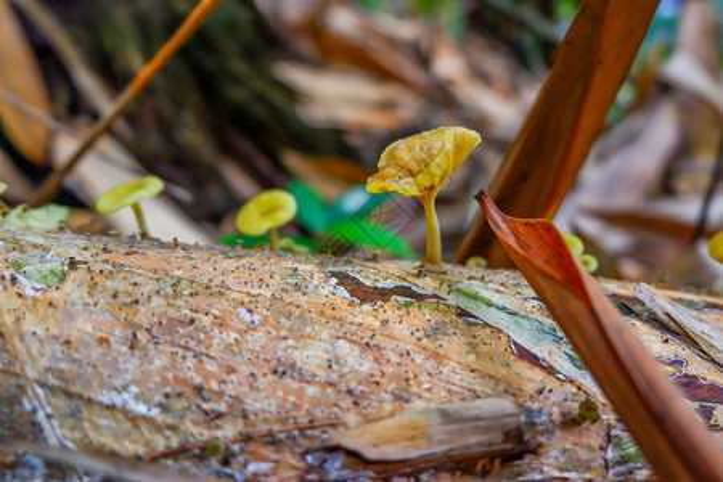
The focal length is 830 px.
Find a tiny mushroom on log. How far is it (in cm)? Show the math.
Location: (424, 172)
Opposite edges: (423, 262), (436, 129)
Apparent size = sqrt((436 - 423)**2 + (262 - 129)**2) = 134 px
Actual size ~ 2.4 cm
Distance from the camera = focal length * actual size / apparent size = 830 * 2.4 / 134 = 14.9 cm
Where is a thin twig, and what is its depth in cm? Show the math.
Location: (243, 437)
Opposite edges: (143, 458), (341, 420)
Apparent size = sqrt((341 - 143)**2 + (458 - 420)**2) = 202 px
Actual size ~ 3.1 cm
Distance from the camera = focal length * actual size / apparent size = 830 * 3.1 / 202 = 12.7 cm
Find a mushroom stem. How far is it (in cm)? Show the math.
Location: (432, 233)
Opposite edges: (429, 195), (434, 265)
Apparent size = sqrt((434 - 429)**2 + (265 - 195)**2) = 70 px
Actual size ~ 1.4 cm
Distance from the camera = focal length * actual size / apparent size = 830 * 1.4 / 70 = 16.6 cm
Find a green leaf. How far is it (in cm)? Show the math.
Location: (370, 236)
Opposite edges: (331, 227), (415, 253)
Apparent size = sqrt((415 - 331)**2 + (253 - 227)**2) = 88 px
Actual size ~ 2.3 cm
Distance from the camera = focal length * actual size / apparent size = 830 * 2.3 / 88 = 21.7 cm
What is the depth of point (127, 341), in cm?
13.8
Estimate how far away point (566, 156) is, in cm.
20.0
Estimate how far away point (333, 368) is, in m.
0.140
